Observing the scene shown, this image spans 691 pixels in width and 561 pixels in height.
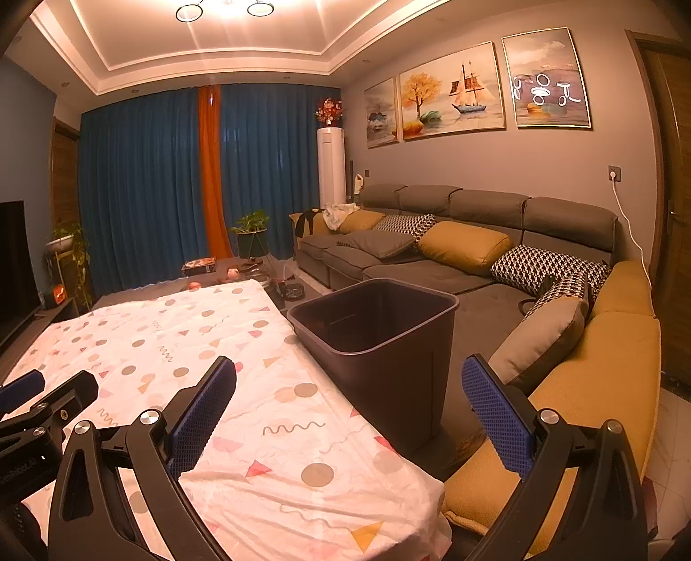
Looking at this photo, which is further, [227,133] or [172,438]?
[227,133]

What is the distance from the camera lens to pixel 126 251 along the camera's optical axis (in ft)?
8.50

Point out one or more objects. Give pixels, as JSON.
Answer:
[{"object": "dark grey trash bin", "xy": [380, 336]}]

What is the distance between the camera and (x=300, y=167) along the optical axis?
11.257ft

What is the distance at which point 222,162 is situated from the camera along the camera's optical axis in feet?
9.65

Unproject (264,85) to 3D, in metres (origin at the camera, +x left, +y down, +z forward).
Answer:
(1.073, -2.570, 2.861)

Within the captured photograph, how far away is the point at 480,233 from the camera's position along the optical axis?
161.0 cm

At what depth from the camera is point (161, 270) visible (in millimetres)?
2870

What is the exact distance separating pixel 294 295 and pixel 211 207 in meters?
2.40

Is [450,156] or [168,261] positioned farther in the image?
[168,261]

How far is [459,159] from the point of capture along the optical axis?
6.684 ft

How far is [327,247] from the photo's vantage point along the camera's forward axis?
240.2 cm

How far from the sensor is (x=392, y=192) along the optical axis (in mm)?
2657

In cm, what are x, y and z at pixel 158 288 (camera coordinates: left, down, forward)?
(221.5, 8.6, 273.0)

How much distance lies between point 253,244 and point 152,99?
2885 millimetres

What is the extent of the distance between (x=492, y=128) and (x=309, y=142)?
2.46m

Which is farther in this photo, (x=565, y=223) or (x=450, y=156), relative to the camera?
(x=450, y=156)

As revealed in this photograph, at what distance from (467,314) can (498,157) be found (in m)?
1.40
